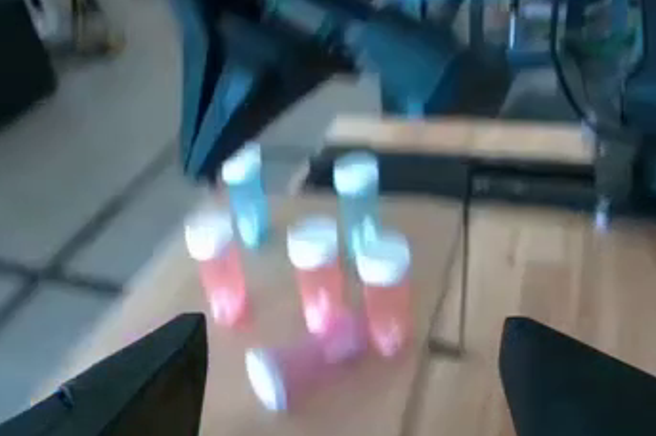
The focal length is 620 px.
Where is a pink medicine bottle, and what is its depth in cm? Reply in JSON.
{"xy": [312, 241], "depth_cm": 32.3}
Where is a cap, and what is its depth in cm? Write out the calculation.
Pixel: (385, 255)
Edge pixels: (356, 258), (410, 258)
Size in the image = 410 - 356 = 54 px
Physical size ≈ 2.6 cm
Depth = focal length × physical size / size in the image = 620 × 2.6 / 54 = 29.9 cm
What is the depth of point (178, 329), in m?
0.096
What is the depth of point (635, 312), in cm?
52.9
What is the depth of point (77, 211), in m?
2.451
